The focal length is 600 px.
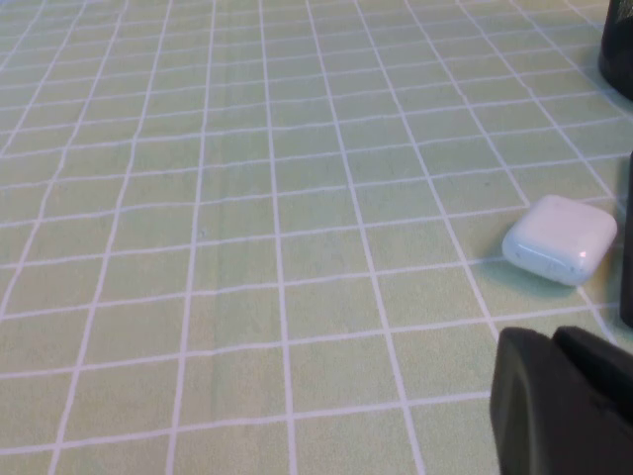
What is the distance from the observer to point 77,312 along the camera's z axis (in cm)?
30.6

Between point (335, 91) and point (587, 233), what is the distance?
23.6 centimetres

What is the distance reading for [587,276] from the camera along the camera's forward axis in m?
0.283

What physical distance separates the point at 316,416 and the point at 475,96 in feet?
0.942

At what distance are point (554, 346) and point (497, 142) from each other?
1.031 ft

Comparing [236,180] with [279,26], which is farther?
[279,26]

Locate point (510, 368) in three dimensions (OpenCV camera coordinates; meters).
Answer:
(0.031, 0.020, 0.095)

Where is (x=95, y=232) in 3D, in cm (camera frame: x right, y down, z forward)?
(-12.8, -0.8, 35.3)

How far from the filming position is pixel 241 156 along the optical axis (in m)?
0.403

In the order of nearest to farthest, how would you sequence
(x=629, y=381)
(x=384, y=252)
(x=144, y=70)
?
(x=629, y=381) → (x=384, y=252) → (x=144, y=70)

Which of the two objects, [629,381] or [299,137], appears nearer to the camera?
[629,381]

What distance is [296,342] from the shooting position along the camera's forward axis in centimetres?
28.0

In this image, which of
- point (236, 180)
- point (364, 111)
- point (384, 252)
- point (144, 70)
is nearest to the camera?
point (384, 252)

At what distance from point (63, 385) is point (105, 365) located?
19 millimetres

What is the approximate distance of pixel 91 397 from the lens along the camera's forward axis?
26.6 cm

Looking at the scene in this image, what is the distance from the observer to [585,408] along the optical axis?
81 millimetres

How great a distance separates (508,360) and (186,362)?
20.2 cm

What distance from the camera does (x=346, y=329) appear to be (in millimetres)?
284

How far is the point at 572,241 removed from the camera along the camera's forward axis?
28.6 centimetres

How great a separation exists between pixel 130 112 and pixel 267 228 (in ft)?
0.606

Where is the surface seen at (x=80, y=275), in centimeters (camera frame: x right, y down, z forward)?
(-12.6, 1.6, 32.6)

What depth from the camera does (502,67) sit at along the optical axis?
0.470 metres

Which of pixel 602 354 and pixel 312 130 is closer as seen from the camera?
pixel 602 354
